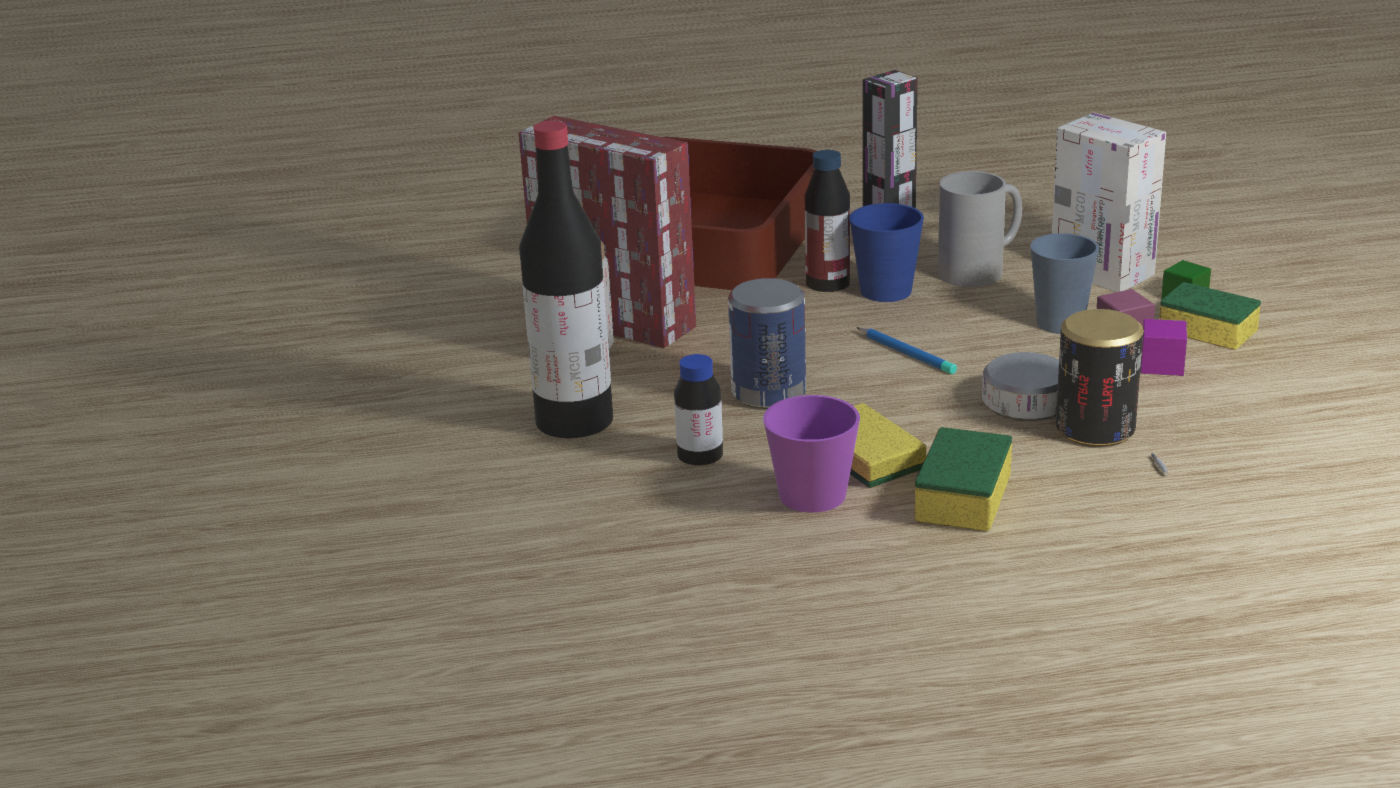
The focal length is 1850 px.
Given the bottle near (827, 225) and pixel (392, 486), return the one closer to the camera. pixel (392, 486)
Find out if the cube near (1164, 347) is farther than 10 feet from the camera No
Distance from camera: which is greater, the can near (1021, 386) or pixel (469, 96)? pixel (469, 96)
